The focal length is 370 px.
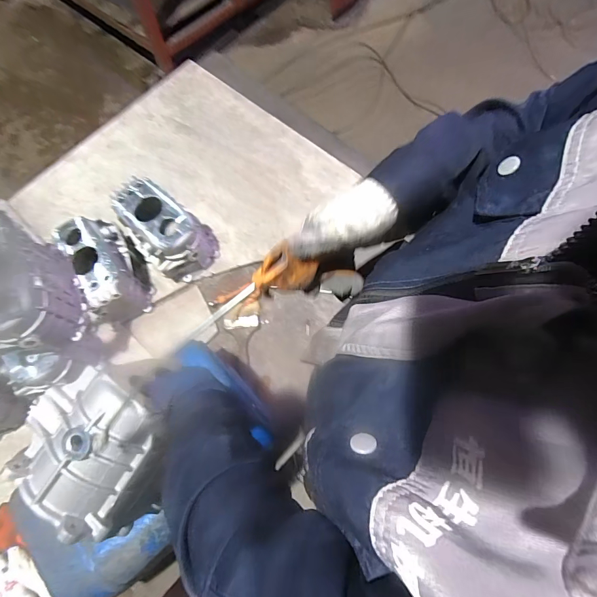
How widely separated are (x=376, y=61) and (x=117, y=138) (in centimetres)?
138.3

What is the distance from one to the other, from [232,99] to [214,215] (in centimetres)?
48.4

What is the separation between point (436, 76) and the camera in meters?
1.866

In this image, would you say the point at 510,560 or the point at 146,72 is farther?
the point at 146,72

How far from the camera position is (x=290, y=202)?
111.0cm

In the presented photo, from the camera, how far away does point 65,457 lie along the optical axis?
1.363 feet

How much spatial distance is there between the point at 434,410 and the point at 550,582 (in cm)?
7.3

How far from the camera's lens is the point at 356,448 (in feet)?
0.629

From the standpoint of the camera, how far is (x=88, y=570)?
61.5cm

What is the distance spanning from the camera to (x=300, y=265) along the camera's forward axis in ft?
1.142

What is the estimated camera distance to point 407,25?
6.303ft

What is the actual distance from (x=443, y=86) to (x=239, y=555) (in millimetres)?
2179

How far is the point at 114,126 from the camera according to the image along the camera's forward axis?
4.176ft

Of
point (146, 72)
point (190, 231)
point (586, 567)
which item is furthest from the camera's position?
point (146, 72)

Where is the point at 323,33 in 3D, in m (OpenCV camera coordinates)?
(0.134, -1.413, 1.960)

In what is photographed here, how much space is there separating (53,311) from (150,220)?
308 millimetres

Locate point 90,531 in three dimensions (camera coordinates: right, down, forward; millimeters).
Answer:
(-237, 265, 420)

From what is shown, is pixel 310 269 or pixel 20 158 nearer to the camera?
pixel 310 269

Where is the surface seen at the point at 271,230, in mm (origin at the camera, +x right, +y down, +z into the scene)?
(-80, -202, 1088)

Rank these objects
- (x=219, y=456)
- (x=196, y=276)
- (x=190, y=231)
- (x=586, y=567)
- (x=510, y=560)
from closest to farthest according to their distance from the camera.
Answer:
(x=586, y=567)
(x=510, y=560)
(x=219, y=456)
(x=190, y=231)
(x=196, y=276)

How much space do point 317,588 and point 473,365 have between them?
138 mm

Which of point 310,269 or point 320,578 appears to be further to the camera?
point 310,269

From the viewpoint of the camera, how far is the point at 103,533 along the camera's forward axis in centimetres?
42.7
